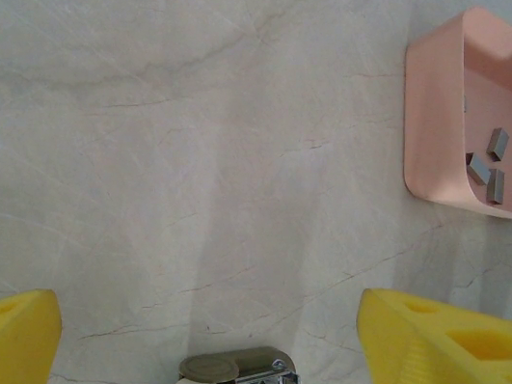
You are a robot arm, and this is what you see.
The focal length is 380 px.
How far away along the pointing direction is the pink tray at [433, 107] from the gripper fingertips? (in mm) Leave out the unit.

166

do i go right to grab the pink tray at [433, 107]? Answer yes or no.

Yes

